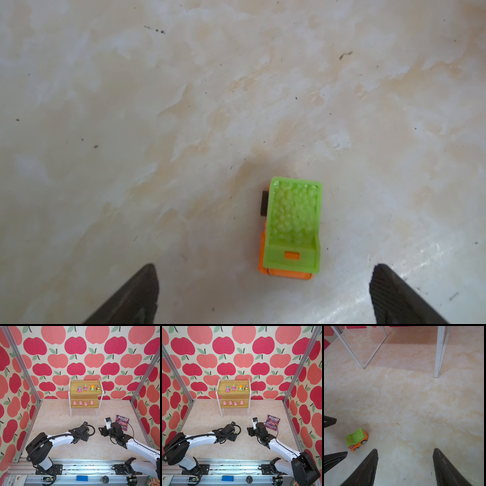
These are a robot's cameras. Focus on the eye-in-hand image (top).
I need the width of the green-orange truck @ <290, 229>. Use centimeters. Best guess: 2.6 cm.
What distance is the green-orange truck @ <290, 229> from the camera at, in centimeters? It's roughly 11.7 cm from the lens.
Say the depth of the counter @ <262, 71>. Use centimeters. 15.9 cm from the camera.
